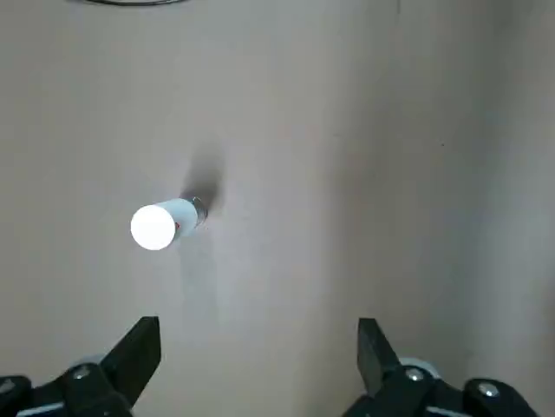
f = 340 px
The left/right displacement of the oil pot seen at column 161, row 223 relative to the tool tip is fifteen centimetres to the left.
